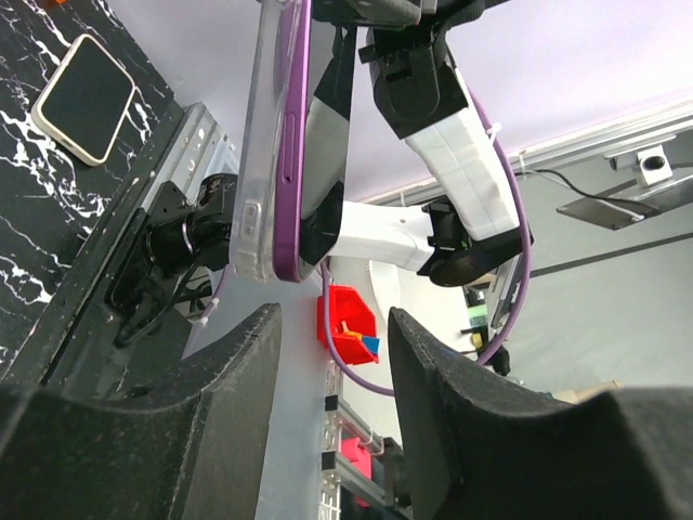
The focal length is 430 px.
> Q: distance between the point at (x=521, y=18) and the point at (x=657, y=337) in mm? A rough figure will do. Write numbers in words.
two thousand two hundred seventy-six millimetres
> Depth estimate for the point at (x=198, y=434), please. Use mm. A rough figure will do. Write numbers in words.
sixty-three millimetres
> Which would the camera see as farther away: the point at (x=25, y=211) or the point at (x=521, y=18)?
the point at (x=521, y=18)
> Who is nearer to the camera, the point at (x=224, y=341) or the point at (x=453, y=334)?
the point at (x=224, y=341)
